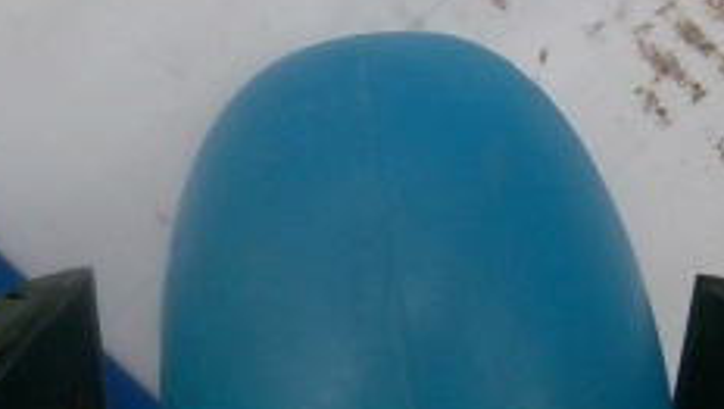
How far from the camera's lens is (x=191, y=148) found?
0.714 ft

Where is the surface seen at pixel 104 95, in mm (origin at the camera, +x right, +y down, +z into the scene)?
(-82, -35, 214)

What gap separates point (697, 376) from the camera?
3.81 inches

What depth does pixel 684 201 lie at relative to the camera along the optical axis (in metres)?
0.225

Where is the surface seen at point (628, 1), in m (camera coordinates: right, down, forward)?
(0.079, -0.060, 0.213)

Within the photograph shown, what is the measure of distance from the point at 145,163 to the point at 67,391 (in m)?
0.142

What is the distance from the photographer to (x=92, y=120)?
0.705ft

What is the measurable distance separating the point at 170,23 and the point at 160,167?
0.147ft

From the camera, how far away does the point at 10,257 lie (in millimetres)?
222

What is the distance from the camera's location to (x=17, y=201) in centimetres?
21.9

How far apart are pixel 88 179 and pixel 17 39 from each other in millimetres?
48

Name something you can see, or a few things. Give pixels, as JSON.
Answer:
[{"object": "bottle", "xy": [407, 304]}]

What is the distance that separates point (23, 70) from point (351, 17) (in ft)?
0.343

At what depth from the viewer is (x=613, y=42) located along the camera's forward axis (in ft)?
0.705

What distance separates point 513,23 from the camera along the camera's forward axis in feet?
0.699
